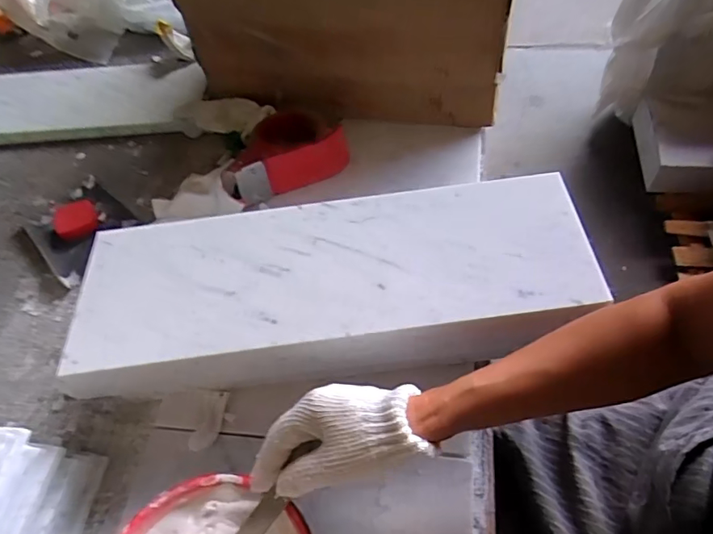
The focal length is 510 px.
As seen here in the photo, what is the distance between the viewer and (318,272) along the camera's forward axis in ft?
1.493

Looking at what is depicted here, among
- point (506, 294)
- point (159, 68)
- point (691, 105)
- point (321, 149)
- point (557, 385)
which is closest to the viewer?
point (557, 385)

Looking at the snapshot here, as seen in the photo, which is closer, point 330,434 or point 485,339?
point 330,434

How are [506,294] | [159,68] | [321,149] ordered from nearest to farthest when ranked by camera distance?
[506,294]
[321,149]
[159,68]

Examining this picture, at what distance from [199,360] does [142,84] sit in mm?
598

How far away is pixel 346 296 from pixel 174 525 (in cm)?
22.9

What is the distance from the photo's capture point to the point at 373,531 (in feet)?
1.400

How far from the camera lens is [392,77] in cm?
63.3

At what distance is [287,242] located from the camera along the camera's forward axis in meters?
0.477

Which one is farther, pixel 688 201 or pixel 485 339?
pixel 688 201

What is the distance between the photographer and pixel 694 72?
4.236 feet

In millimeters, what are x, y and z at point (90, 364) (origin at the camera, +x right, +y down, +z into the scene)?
(-218, 80, 437)

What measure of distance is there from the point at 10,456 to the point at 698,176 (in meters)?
1.551

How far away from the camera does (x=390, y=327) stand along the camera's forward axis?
0.417 meters

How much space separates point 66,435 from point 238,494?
22.6 cm

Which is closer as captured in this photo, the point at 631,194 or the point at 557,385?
the point at 557,385

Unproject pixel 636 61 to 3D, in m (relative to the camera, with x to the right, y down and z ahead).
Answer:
(0.806, -0.592, 1.397)

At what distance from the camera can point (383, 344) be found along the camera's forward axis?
0.435m

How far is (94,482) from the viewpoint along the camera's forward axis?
496 millimetres

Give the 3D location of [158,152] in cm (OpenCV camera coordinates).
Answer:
(-29.0, -17.0, 77.3)

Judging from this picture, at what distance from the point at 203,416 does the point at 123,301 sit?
0.437ft

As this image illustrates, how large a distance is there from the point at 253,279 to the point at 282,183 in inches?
8.72

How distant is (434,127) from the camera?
693mm
